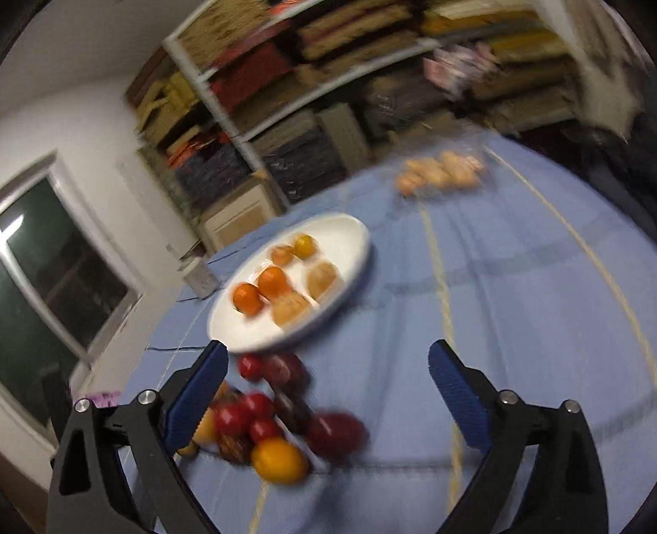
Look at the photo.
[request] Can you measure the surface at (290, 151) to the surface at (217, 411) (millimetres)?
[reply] ~1363 millimetres.
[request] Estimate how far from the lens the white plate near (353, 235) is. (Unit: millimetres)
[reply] ~348 millimetres.
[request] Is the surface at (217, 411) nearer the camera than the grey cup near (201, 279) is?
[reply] Yes.
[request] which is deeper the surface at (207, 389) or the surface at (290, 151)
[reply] The surface at (290, 151).
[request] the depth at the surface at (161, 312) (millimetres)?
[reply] ~1310 millimetres.
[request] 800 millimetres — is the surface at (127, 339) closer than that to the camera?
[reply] No.
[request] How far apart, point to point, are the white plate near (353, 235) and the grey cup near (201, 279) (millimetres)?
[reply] ~369 millimetres.
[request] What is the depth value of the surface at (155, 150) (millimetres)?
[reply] ~1409 millimetres.
